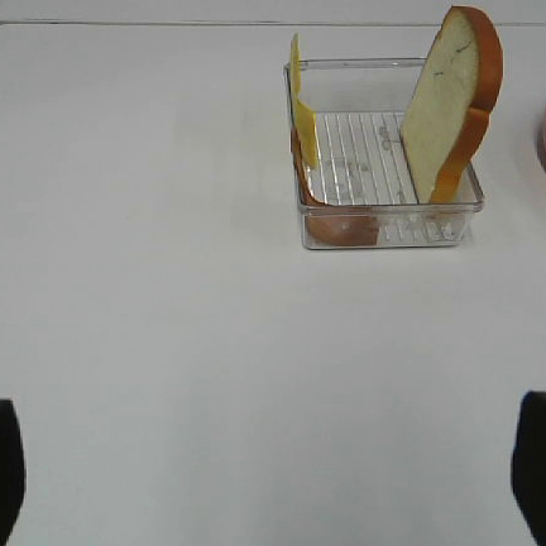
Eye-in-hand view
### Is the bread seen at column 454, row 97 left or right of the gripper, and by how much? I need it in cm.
About 13.9 cm to the right, I think.

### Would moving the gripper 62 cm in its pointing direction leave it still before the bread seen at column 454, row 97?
No.

